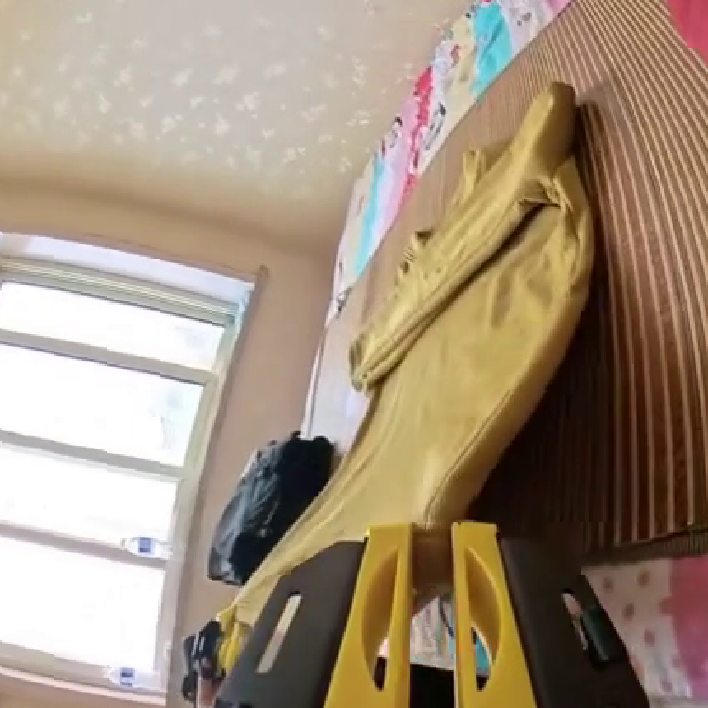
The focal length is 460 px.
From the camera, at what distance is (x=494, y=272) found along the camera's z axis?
51.4 cm

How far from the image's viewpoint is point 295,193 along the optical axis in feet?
7.45

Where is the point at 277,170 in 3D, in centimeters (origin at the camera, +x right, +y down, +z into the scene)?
(-36.1, -86.8, 216.6)

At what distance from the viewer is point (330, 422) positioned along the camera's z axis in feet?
3.97

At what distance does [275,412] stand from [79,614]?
4.198ft

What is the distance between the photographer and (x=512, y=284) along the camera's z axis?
473 mm

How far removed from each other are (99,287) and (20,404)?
715 millimetres

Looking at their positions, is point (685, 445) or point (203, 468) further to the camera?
point (203, 468)

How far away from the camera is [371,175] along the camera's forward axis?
1.87m

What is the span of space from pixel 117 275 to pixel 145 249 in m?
0.25

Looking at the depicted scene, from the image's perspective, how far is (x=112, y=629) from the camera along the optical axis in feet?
5.37

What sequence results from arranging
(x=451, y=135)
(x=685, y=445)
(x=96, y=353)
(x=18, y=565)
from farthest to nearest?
(x=96, y=353) > (x=18, y=565) > (x=451, y=135) > (x=685, y=445)

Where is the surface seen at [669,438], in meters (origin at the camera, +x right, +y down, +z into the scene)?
(0.196, 0.039, 0.243)

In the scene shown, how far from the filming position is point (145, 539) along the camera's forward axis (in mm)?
1803

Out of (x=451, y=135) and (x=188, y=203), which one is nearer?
(x=451, y=135)

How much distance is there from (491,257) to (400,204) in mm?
748

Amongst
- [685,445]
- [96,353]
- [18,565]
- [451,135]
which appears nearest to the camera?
[685,445]

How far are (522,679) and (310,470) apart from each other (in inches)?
40.28

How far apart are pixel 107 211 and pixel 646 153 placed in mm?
2535

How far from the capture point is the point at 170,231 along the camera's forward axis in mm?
2365

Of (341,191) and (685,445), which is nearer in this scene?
(685,445)

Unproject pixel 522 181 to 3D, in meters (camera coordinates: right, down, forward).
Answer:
(0.173, -0.199, 0.489)

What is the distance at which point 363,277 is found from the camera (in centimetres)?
138.3
